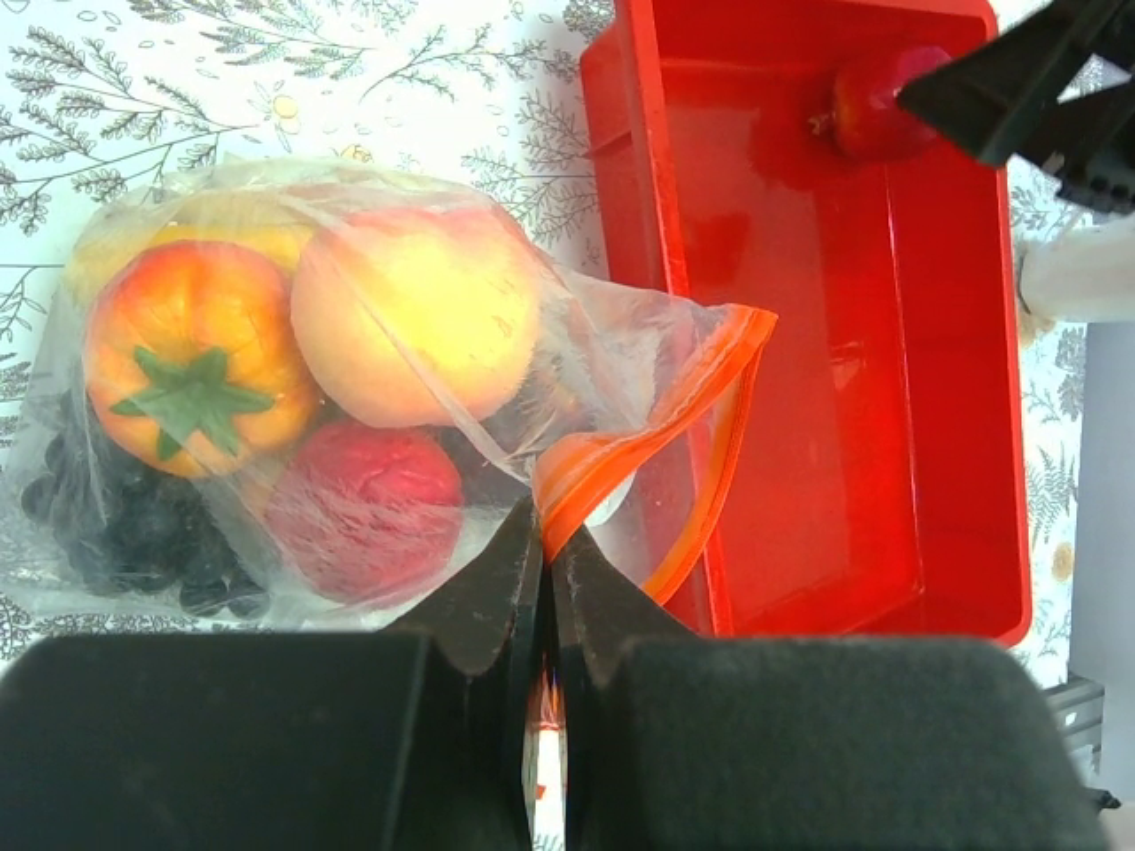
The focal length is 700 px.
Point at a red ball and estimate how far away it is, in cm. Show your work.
Pixel: (364, 506)
Opposite edges: (349, 601), (379, 429)
Size in pixels = sqrt((379 - 349)^2 + (601 - 429)^2) = 175 px
Physical size ≈ 6.5 cm
Depth = focal length * physical size / size in pixels = 700 * 6.5 / 175 = 26.0 cm
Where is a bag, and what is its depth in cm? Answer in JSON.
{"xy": [313, 367], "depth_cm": 23.2}
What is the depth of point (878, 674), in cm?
3.2
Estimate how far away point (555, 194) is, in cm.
38.5
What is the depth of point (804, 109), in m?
0.463
